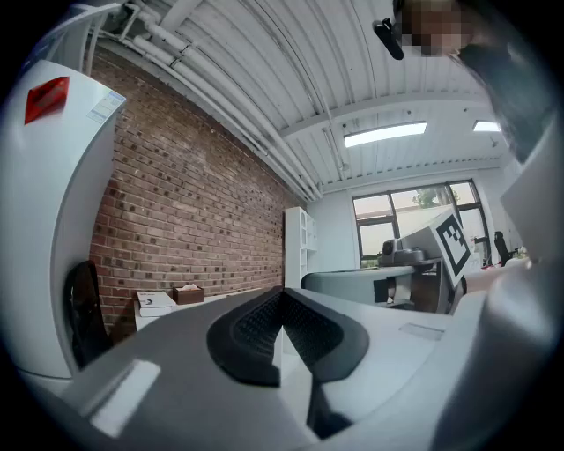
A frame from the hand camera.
Query: Is the gap between the camera and the point at (304, 199) smaller than 2 metres? True or false?
Result: False
Query: What's the z-distance of the point at (357, 262) from the camera?
Result: 3.11 metres
Query: farther from camera: the point at (308, 202) or the point at (289, 245)?
Result: The point at (308, 202)
Query: The point at (165, 210) is less than 0.4 metres from camera, true? True or false?
Result: False
Query: Can you tell how far the point at (367, 220) is from the camera?
Result: 3.52 metres
Query: What is the depth value of the point at (213, 237)?
Result: 1.20 metres
